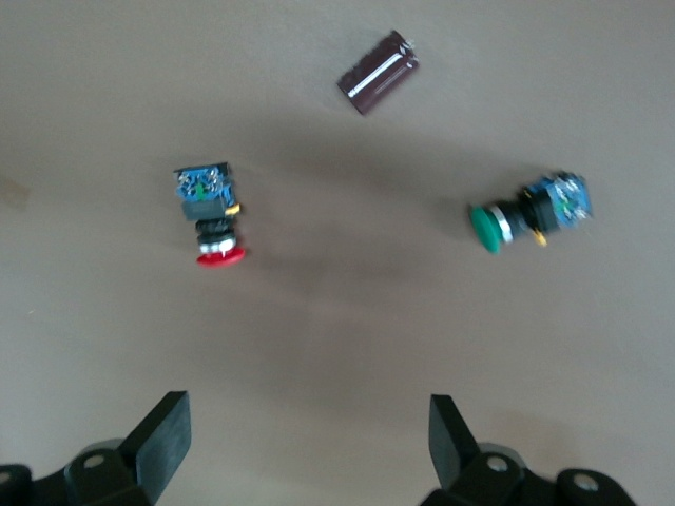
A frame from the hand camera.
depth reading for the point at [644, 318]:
353 millimeters.
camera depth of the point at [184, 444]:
146 millimeters.
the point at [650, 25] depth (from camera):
272 millimeters.
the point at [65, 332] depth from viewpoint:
387 millimeters.
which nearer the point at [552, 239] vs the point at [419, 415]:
The point at [552, 239].
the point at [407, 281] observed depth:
351 millimeters.
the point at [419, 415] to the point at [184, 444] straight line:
306 millimeters.
